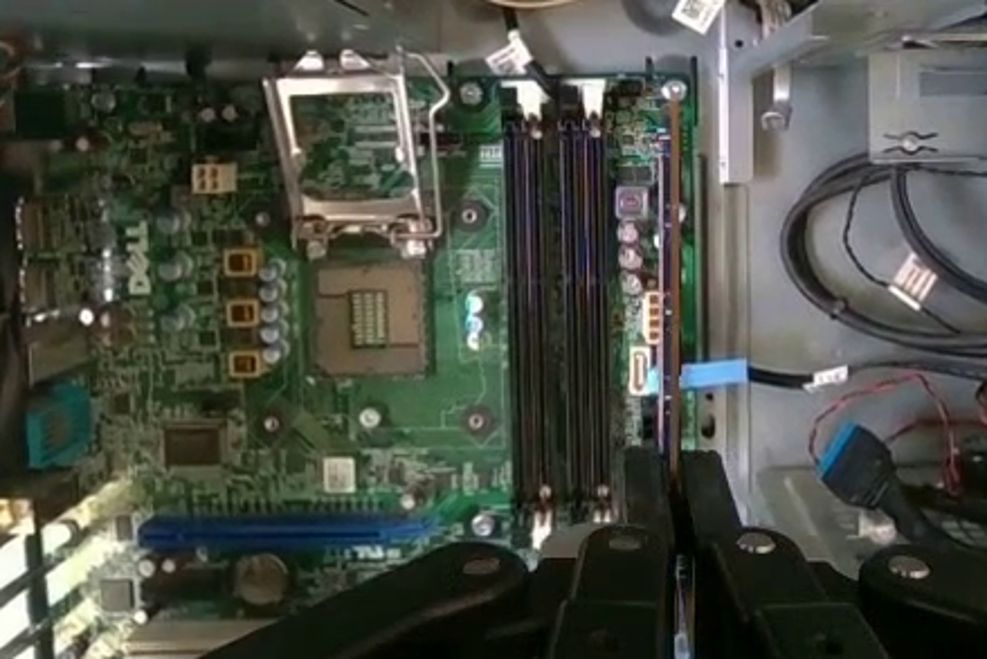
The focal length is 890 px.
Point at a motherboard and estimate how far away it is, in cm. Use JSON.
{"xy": [340, 372], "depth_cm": 32.0}
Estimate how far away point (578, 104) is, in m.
0.306
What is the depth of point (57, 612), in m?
0.330
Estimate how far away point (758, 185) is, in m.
0.332
